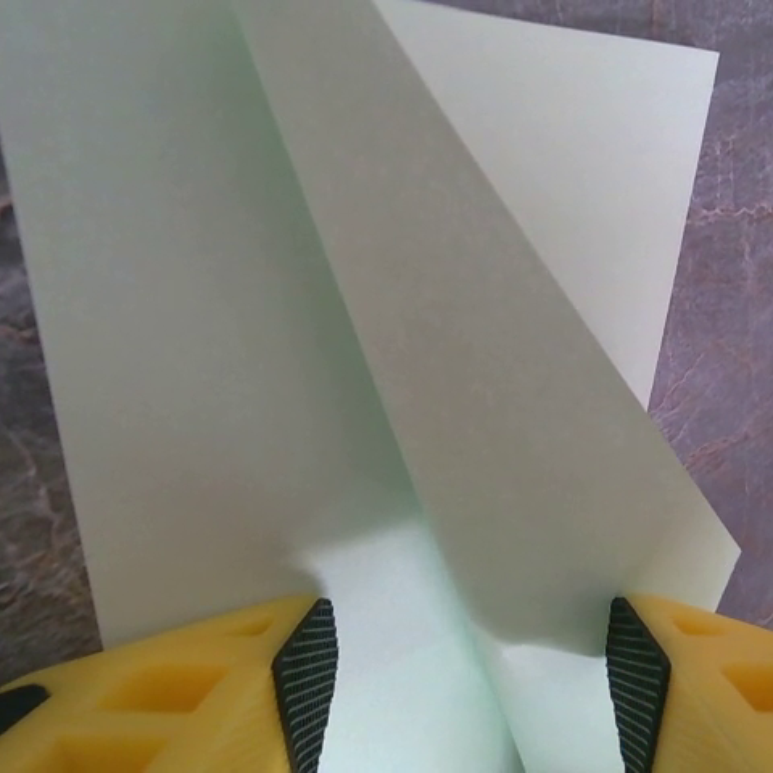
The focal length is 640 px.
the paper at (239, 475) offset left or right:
Left by 2.9 cm.
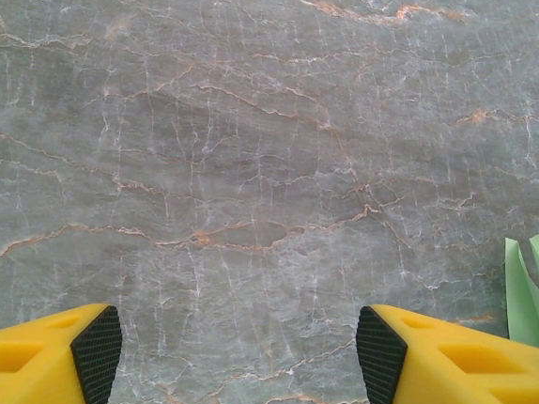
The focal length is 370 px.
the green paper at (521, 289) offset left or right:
Right by 22.6 cm.
